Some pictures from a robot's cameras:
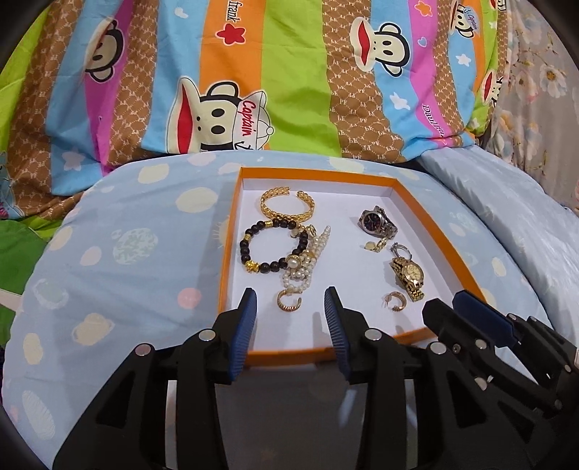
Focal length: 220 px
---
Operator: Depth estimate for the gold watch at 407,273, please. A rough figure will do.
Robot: Close to 17 cm.
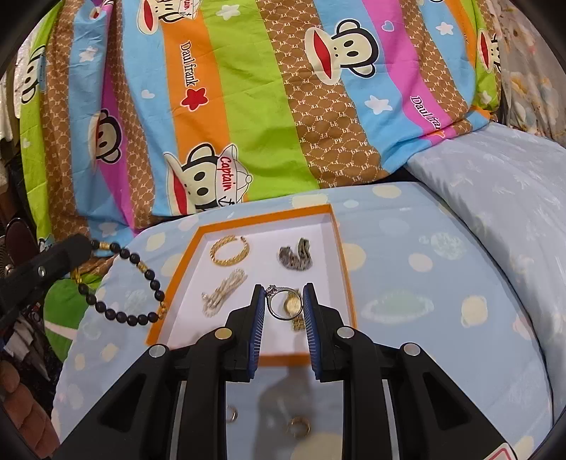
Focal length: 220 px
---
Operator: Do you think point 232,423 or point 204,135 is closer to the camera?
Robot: Point 232,423.
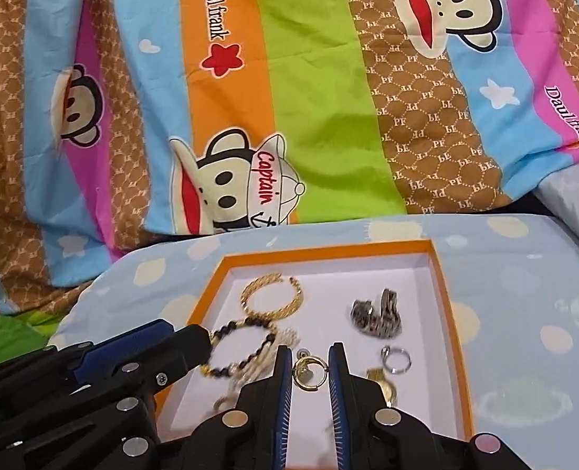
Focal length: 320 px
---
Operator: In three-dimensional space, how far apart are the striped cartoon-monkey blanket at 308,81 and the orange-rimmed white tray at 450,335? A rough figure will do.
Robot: The distance is about 41 cm.
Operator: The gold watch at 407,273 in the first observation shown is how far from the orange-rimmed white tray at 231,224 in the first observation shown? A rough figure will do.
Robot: 16 cm
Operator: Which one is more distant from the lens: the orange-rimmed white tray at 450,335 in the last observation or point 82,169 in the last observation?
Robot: I think point 82,169 in the last observation.
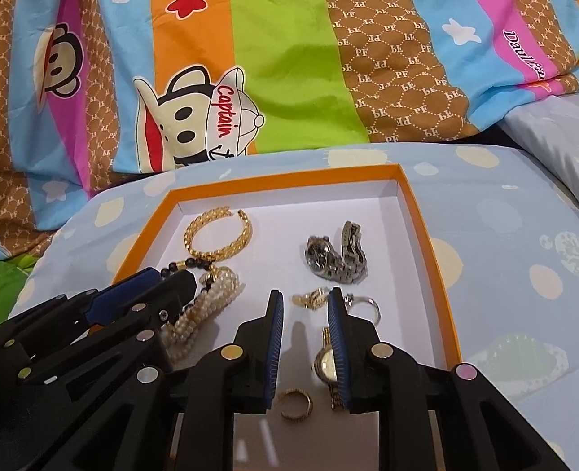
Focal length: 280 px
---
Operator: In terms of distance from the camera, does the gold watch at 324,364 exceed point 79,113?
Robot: no
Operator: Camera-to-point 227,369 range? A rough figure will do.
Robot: I'd estimate 7 cm.
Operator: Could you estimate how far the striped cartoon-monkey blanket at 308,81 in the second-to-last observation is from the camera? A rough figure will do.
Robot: That's 46 cm.
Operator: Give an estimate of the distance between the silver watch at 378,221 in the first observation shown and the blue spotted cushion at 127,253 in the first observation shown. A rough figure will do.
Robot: ~26 cm
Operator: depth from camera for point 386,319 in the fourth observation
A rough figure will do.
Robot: 15 cm.
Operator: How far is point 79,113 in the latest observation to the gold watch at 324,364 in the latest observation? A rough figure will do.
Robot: Around 64 cm.
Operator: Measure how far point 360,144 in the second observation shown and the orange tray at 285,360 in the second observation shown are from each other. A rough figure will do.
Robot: Best guess: 40 cm.
